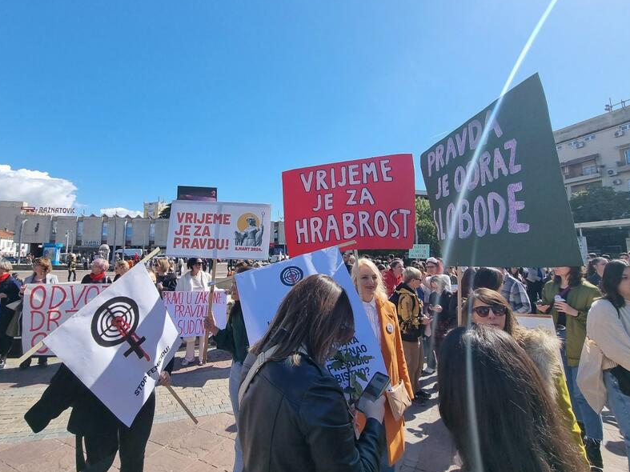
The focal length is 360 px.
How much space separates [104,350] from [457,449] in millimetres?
2226

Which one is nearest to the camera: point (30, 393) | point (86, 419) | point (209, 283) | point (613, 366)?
point (86, 419)

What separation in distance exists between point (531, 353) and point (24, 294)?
6.55 meters

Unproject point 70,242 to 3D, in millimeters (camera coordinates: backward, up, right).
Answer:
(-60844, -1087, -44115)

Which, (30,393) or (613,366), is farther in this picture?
(30,393)

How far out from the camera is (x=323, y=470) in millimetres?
1287

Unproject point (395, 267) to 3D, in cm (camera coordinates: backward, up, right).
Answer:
(-835, -70, 179)

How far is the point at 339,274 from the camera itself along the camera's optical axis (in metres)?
2.67

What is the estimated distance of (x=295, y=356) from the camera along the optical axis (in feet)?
4.56

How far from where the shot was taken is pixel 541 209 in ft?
7.24

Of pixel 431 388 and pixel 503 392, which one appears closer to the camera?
pixel 503 392

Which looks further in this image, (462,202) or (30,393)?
(30,393)

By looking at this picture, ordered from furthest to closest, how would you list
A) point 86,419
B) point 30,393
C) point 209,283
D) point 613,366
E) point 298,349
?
point 209,283 > point 30,393 > point 613,366 > point 86,419 > point 298,349

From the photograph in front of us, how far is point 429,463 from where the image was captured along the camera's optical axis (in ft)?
11.9

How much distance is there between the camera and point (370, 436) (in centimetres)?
157

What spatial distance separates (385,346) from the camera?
2.89 meters

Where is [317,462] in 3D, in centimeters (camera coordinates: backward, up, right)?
(-128, -77, 0)

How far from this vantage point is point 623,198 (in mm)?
38157

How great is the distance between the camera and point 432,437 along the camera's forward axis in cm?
415

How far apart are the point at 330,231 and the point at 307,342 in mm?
2606

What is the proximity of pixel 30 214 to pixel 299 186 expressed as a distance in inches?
3047

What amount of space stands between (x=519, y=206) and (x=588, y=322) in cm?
124

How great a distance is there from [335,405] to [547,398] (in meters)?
0.68
